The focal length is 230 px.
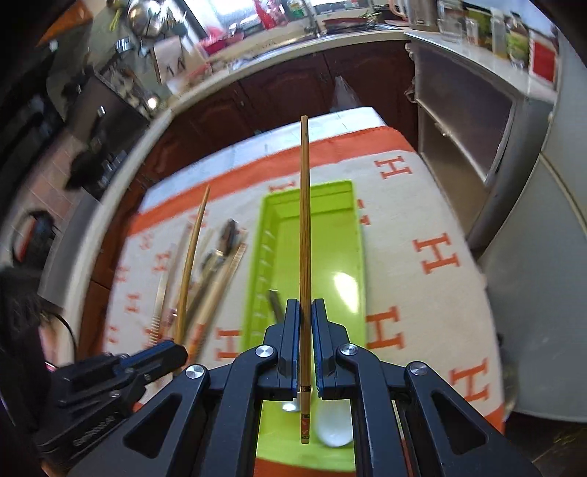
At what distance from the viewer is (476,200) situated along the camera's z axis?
0.554 m

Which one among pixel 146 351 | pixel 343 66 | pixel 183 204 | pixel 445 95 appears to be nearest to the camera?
pixel 146 351

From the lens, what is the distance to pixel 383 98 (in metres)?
0.791

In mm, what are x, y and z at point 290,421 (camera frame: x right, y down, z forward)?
(-14, 175, 185)

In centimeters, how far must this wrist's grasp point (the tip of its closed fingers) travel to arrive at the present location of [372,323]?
11.5

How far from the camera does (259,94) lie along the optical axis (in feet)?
2.559

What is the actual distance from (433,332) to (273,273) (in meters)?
0.194

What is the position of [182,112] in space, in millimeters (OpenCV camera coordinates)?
(-565, -651, 790)

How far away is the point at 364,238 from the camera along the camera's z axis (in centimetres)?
26.3

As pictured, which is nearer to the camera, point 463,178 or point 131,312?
point 131,312

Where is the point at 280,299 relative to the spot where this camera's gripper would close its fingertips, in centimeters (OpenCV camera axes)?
(-2.8, 1.8, 12.6)

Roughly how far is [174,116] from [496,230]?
1389 millimetres

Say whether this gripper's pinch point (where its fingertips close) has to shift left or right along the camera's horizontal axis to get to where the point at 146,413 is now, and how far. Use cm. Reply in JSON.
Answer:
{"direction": "left", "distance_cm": 4.8}

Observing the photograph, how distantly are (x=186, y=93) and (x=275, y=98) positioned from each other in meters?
0.519

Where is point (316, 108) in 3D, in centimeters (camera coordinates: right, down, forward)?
(5.7, -63.7, 85.4)

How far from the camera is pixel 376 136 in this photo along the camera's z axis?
345 millimetres

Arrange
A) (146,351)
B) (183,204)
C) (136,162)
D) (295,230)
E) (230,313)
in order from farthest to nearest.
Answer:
(136,162)
(183,204)
(295,230)
(230,313)
(146,351)

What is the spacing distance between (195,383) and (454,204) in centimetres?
95.6

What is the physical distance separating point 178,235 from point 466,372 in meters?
0.492

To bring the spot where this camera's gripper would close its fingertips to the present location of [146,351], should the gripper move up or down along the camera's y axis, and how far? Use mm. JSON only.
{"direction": "down", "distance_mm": 35}

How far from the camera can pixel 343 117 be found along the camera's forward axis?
0.412 m

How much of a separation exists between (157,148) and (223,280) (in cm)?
78.2

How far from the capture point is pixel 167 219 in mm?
434

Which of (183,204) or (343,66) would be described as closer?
(183,204)

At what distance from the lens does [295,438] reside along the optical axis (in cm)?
17.3

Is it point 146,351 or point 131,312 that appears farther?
point 131,312

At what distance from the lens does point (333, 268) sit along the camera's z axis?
0.256 m
